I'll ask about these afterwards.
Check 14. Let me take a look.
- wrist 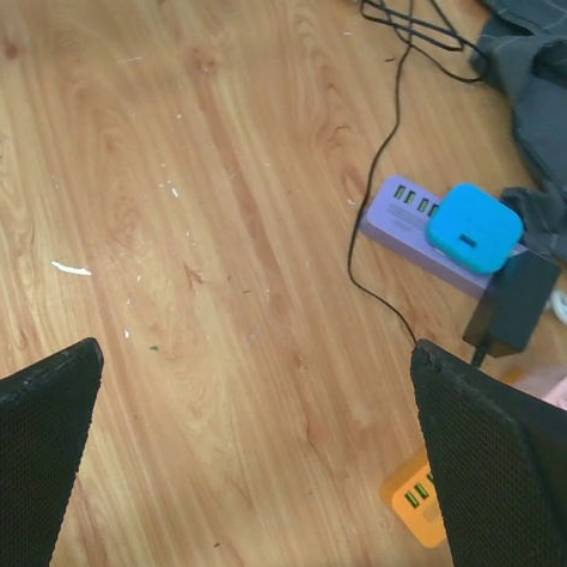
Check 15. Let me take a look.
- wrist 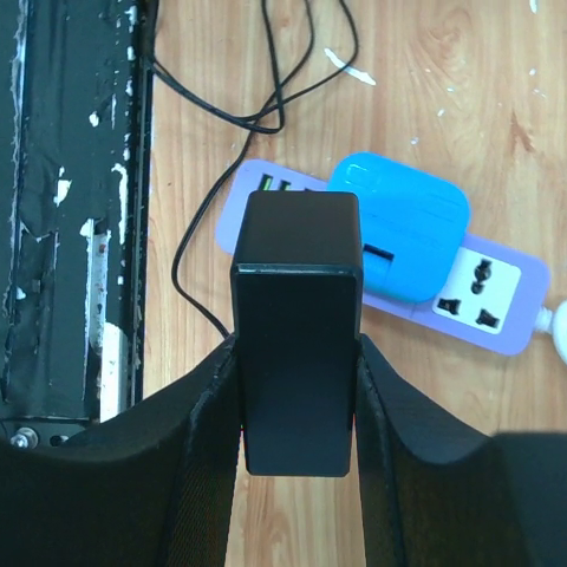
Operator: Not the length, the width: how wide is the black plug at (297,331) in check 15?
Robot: 3 centimetres
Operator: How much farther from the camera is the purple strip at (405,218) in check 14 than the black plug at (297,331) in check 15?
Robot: 30 centimetres
